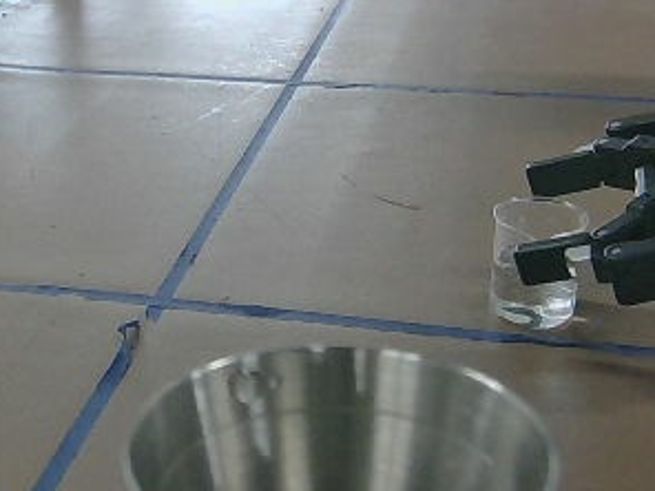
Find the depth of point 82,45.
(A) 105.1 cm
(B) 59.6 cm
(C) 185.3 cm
(A) 105.1 cm
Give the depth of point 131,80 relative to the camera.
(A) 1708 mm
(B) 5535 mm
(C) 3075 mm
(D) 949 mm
(D) 949 mm
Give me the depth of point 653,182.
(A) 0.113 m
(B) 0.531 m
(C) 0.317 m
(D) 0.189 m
(B) 0.531 m
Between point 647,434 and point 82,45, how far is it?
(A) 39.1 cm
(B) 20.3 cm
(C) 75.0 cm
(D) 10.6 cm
(C) 75.0 cm
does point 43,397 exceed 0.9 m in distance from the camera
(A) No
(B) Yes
(A) No
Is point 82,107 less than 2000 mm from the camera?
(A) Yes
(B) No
(A) Yes
